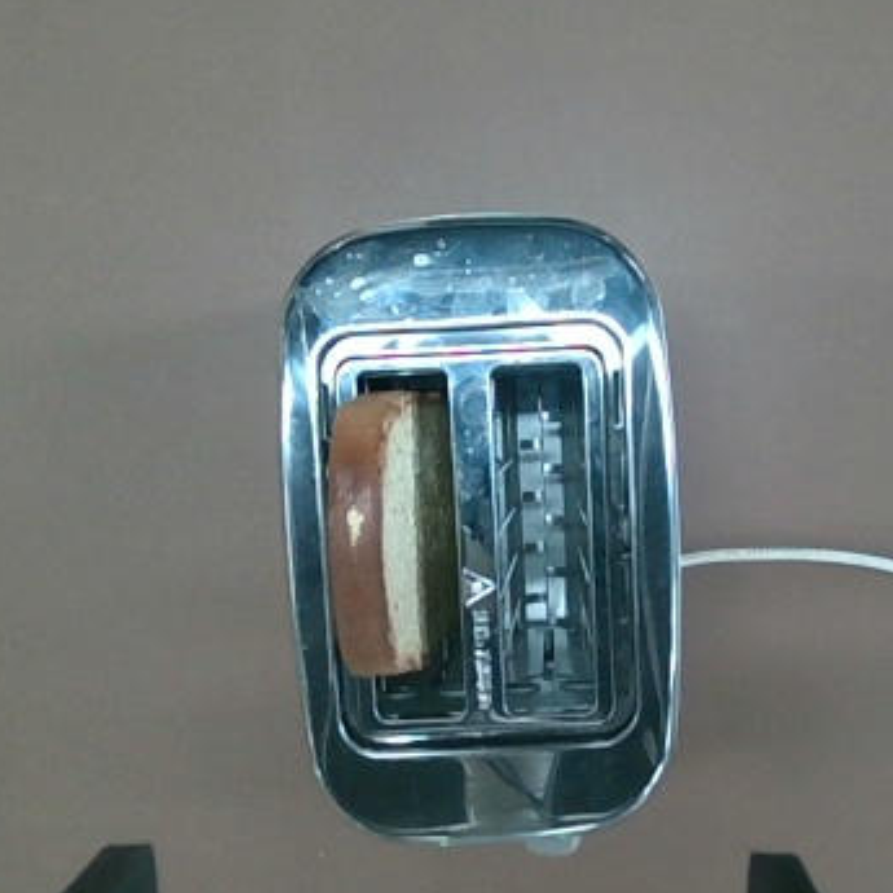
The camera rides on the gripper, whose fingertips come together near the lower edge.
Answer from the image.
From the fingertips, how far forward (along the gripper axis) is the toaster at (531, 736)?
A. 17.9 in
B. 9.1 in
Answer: B.
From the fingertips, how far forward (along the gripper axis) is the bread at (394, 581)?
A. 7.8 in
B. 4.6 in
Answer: A.
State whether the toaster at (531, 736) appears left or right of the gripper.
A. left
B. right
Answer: B.
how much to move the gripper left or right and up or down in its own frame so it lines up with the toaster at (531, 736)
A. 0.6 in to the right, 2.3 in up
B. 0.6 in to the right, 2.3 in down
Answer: B.
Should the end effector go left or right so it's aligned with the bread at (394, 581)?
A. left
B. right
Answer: A.
